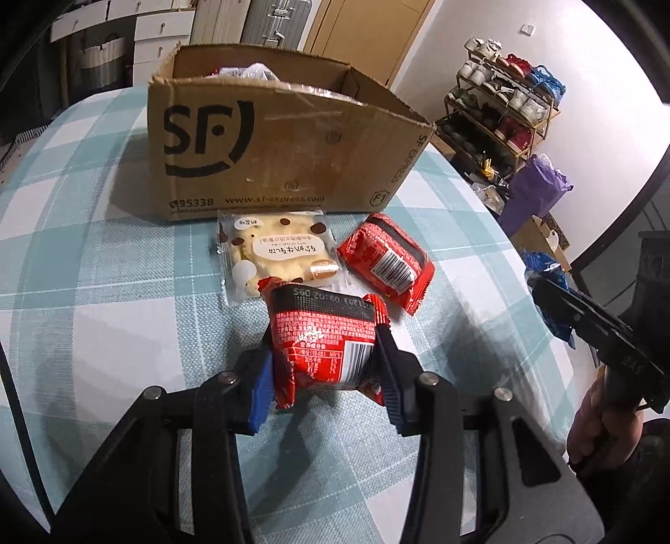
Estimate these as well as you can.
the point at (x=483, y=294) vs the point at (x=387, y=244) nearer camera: point at (x=387, y=244)
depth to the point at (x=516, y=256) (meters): 0.315
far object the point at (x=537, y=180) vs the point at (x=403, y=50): point at (x=403, y=50)
